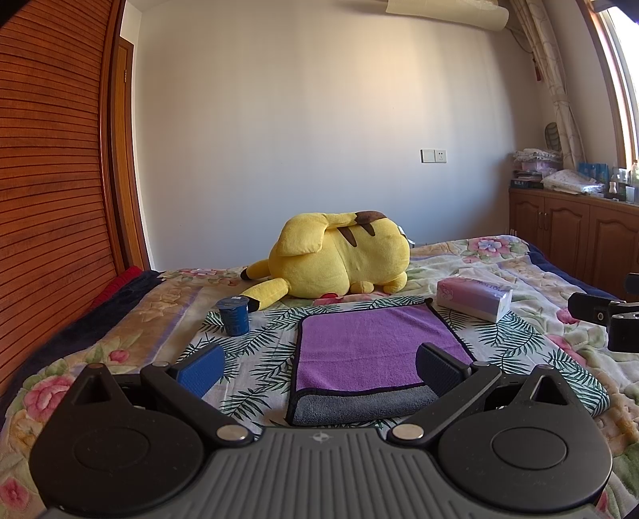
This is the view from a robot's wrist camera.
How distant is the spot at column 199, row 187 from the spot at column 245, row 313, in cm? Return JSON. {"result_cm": 143}
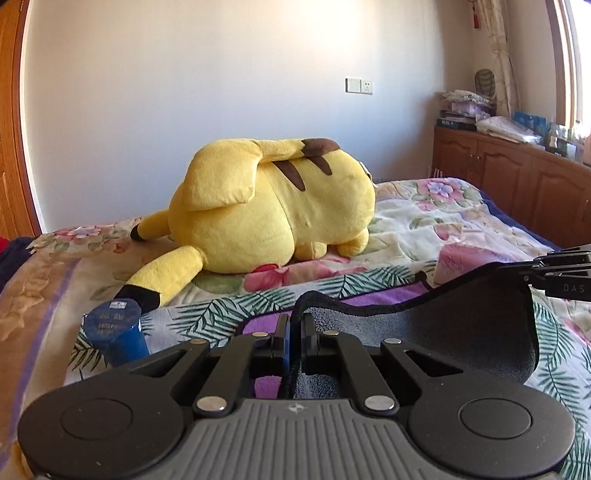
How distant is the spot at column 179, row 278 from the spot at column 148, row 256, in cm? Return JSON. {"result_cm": 19}
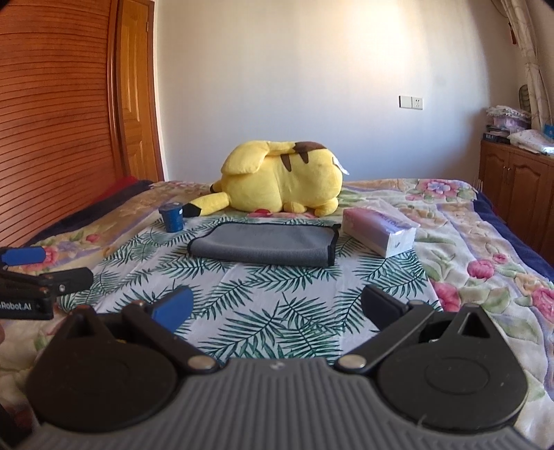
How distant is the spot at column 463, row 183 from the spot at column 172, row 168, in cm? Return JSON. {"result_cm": 205}
